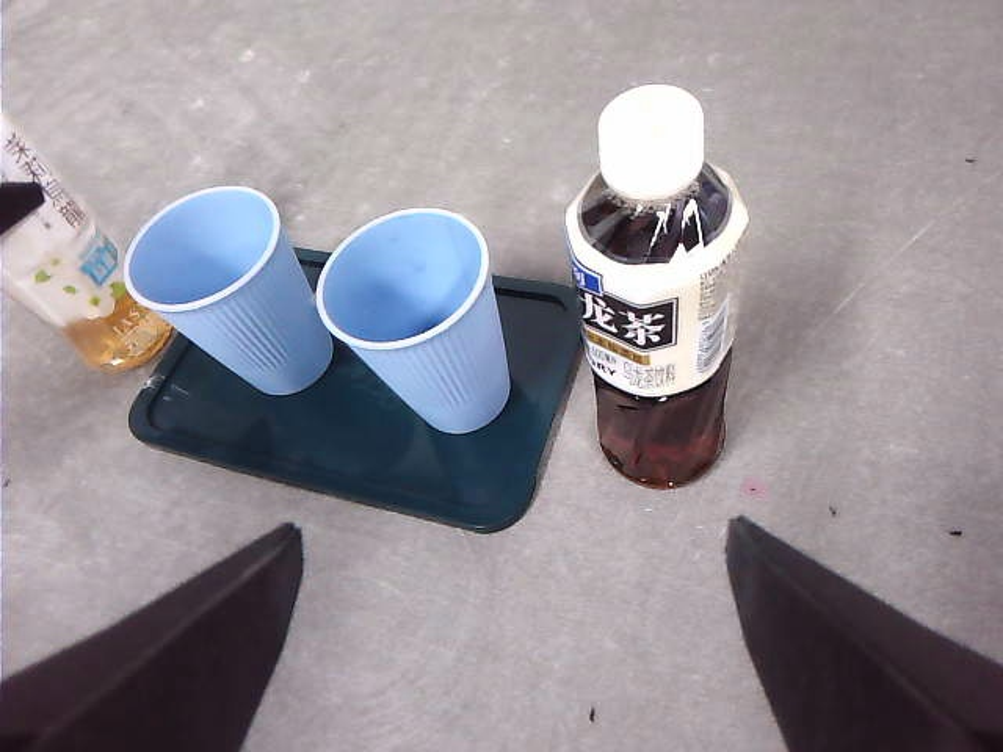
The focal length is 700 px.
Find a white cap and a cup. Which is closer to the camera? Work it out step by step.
White cap: at (652, 124), depth ≈ 20.8 cm
Cup: at (213, 265), depth ≈ 41.0 cm
Depths: 20.8 < 41.0
Answer: white cap
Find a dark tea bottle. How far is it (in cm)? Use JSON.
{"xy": [655, 226], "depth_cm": 22.1}
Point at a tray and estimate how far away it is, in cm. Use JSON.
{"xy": [342, 437], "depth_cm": 41.3}
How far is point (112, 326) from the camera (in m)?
0.45
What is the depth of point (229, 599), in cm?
9.6
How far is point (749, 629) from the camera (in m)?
0.11
